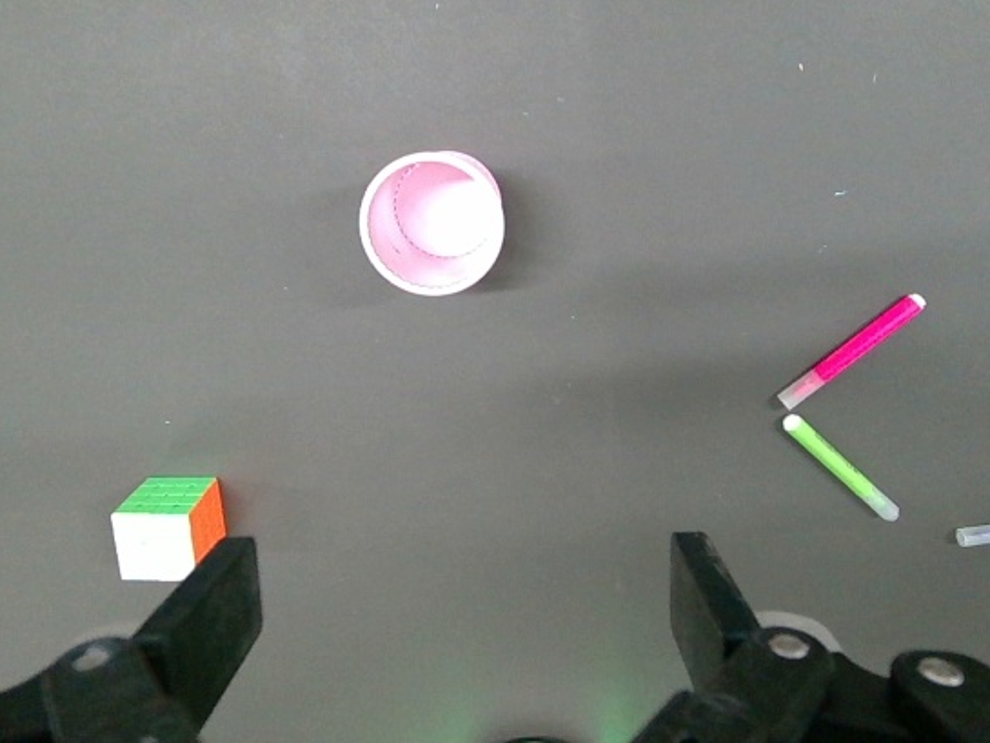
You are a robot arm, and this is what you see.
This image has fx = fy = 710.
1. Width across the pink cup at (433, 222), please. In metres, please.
Just about 0.089 m.
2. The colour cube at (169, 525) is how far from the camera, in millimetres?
Approximately 541 mm.
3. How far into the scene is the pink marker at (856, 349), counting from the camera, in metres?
About 0.552 m from the camera.
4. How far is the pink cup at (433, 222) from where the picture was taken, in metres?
Its depth is about 0.530 m.
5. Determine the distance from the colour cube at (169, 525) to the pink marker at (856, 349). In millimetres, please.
Best guess: 553 mm.
